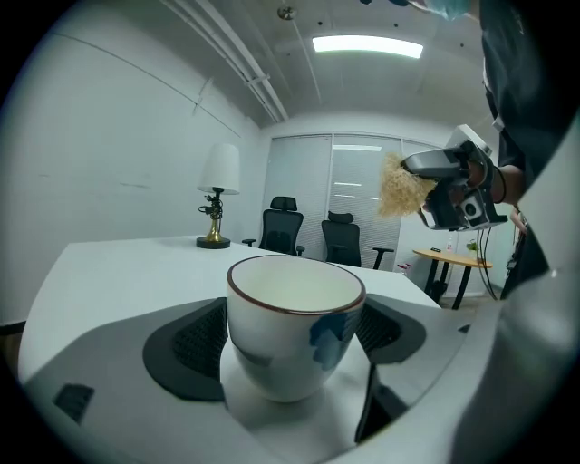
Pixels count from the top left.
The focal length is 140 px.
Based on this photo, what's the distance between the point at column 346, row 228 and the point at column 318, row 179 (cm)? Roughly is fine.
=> 94
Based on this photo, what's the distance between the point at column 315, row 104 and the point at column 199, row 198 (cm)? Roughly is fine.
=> 263
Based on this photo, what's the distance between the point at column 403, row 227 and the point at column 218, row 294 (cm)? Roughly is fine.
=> 224
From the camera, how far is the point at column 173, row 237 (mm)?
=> 490
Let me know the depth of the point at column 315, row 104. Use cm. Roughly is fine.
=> 206
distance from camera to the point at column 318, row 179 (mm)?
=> 2100
